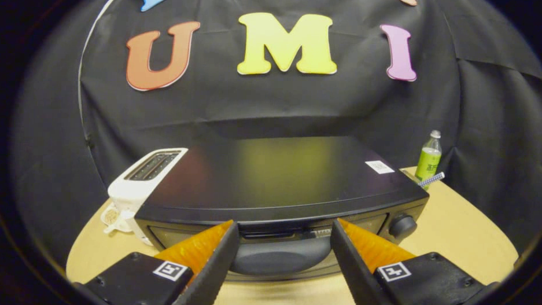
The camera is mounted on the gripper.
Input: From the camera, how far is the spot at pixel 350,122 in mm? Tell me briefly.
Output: Maybe 643 millimetres.
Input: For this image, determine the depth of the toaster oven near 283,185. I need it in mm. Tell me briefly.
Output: 202 millimetres.
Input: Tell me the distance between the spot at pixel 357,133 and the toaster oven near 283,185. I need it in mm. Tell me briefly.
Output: ~565 millimetres
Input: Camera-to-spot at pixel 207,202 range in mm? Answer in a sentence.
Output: I'd estimate 174 millimetres.
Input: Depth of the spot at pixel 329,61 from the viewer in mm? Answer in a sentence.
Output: It's about 578 millimetres away.
